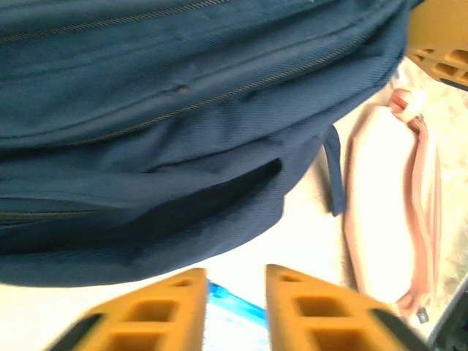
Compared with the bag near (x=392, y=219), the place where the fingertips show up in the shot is lower.
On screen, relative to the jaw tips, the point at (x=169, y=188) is higher.
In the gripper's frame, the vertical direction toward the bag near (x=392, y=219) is down.
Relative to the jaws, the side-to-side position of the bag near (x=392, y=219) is 16.1 cm right.
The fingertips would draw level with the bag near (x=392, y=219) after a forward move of 16.9 cm.
